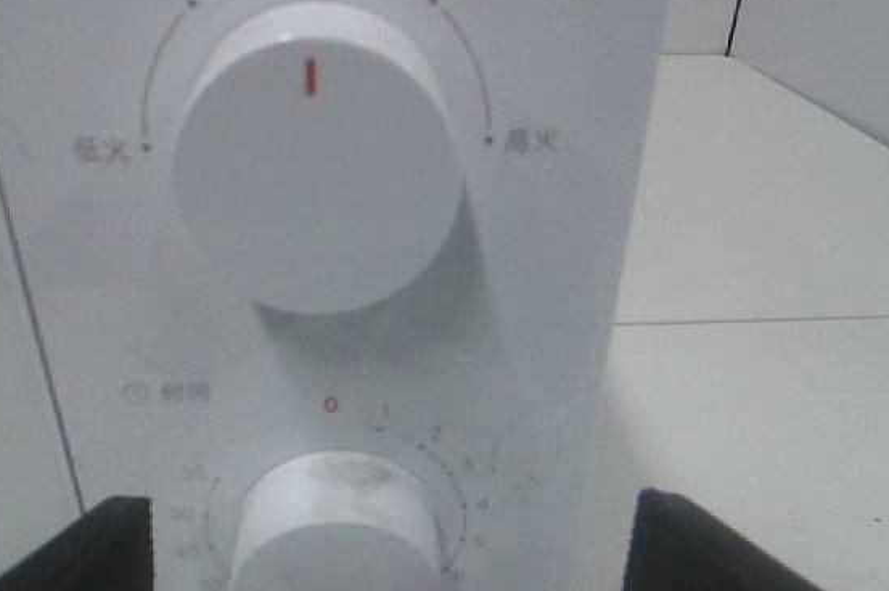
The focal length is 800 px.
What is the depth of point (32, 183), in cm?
11.8
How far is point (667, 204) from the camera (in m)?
0.58
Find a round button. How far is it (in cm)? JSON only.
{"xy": [315, 172], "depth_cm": 10.2}
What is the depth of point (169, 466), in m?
0.14
